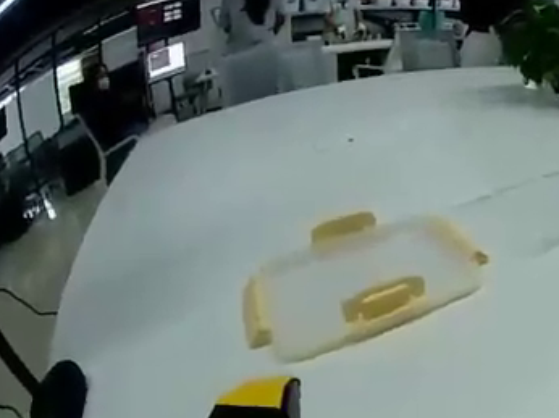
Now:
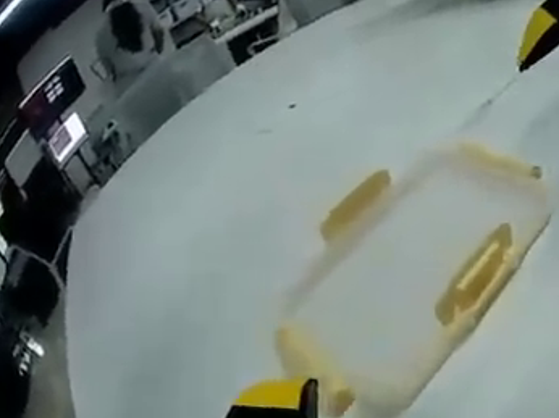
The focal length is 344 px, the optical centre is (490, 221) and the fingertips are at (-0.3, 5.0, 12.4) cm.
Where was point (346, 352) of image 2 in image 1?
[282, 314]
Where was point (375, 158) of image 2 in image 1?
[379, 202]
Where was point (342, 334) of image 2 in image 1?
[288, 302]
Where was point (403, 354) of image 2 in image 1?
[316, 330]
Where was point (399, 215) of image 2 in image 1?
[370, 248]
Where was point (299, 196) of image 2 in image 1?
[315, 206]
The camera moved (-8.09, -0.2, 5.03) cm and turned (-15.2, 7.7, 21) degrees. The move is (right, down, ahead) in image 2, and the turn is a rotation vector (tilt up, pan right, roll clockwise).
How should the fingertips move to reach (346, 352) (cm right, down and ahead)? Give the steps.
Match in image 1: (282, 314)
Lens distortion: too large to triangulate
Estimated depth ≈ 16.7 cm
Right of the camera ≈ -7.9 cm
Down from the camera ≈ 7.2 cm
From the fingertips = (right, down, depth) − fingertips = (-7.9, 7.2, 16.7) − (-0.3, 5.0, 12.4) = (-7.6, 2.2, 4.3) cm
If I closed now, would that point be between the fingertips? no
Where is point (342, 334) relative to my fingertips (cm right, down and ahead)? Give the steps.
Match in image 1: (288, 302)
Lens distortion: too large to triangulate
Estimated depth ≈ 17.5 cm
Right of the camera ≈ -8.4 cm
Down from the camera ≈ 6.4 cm
From the fingertips = (right, down, depth) − fingertips = (-8.4, 6.4, 17.5) − (-0.3, 5.0, 12.4) = (-8.1, 1.4, 5.1) cm
If I closed now, would that point be between the fingertips? no
